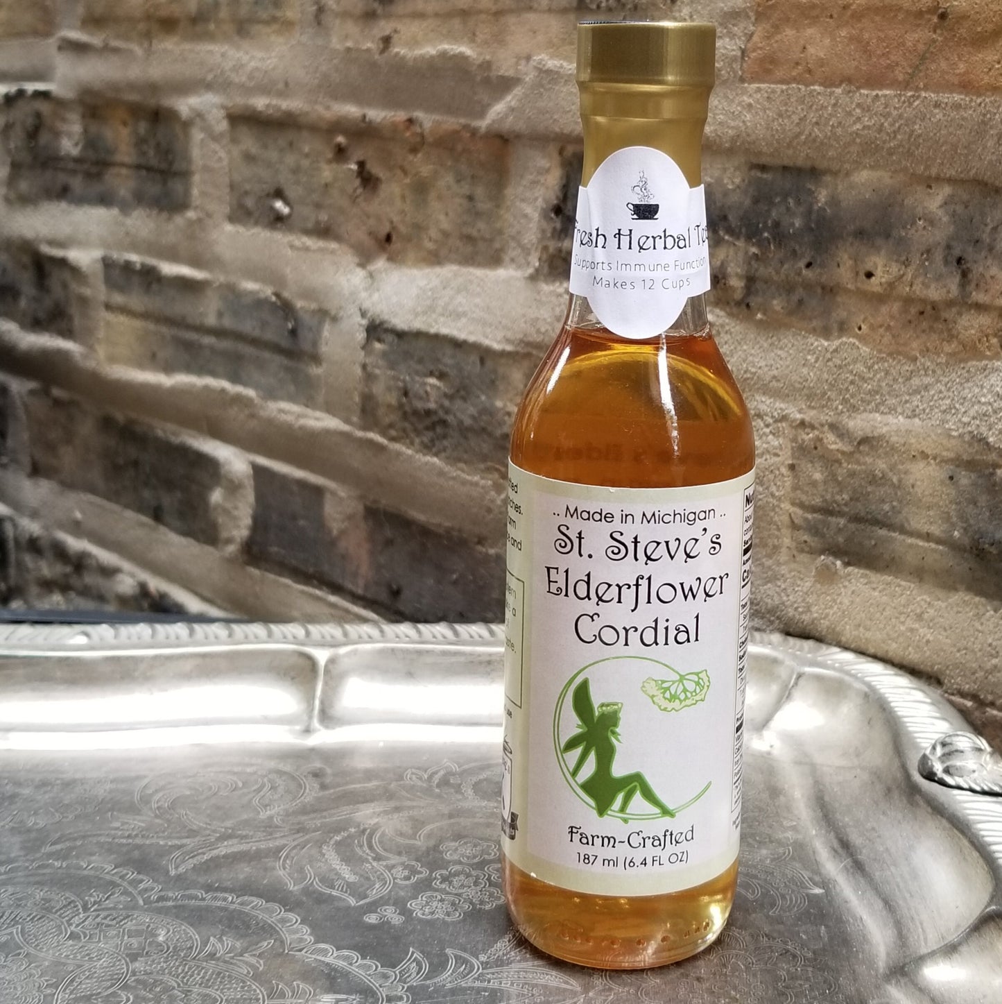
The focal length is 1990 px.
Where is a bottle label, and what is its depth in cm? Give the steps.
Location: (625, 682)
Edges: (619, 893), (631, 489)
Size in the image = √((631 - 619)² + (893 - 489)²) = 404 px
Real size ≈ 8.2 cm
Distance from the camera = focal length · real size / size in the image = 1990 · 8.2 / 404 = 40.4 cm
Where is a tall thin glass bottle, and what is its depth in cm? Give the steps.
Location: (629, 542)
Edges: (615, 964), (650, 22)
Size in the image = √((650 - 615)² + (964 - 22)²) = 943 px
Real size ≈ 19.1 cm
Distance from the camera = focal length · real size / size in the image = 1990 · 19.1 / 943 = 40.3 cm
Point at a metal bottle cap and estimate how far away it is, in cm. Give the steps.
Location: (646, 53)
Edges: (577, 51), (715, 54)
Size in the image = √((715 - 577)² + (54 - 51)²) = 138 px
Real size ≈ 2.6 cm
Distance from the camera = focal length · real size / size in the image = 1990 · 2.6 / 138 = 37.5 cm
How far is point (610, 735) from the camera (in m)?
0.402
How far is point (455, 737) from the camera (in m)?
0.519
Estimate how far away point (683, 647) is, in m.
0.402
